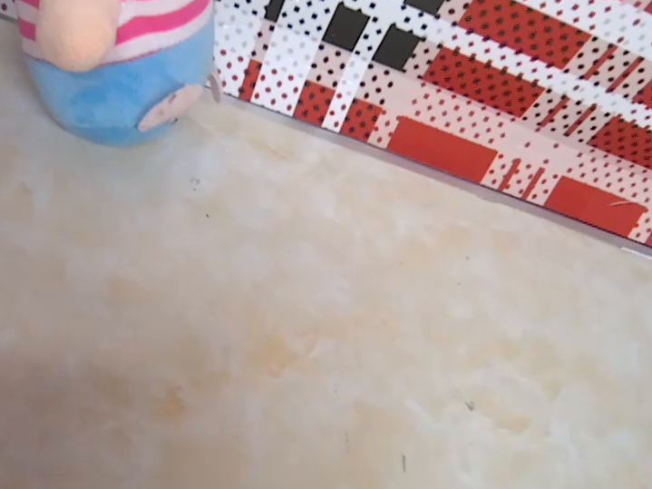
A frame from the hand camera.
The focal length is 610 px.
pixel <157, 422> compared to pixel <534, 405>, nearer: pixel <157, 422>
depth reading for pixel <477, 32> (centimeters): 36.7
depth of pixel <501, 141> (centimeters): 41.8
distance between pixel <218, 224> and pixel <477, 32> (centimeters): 18.5
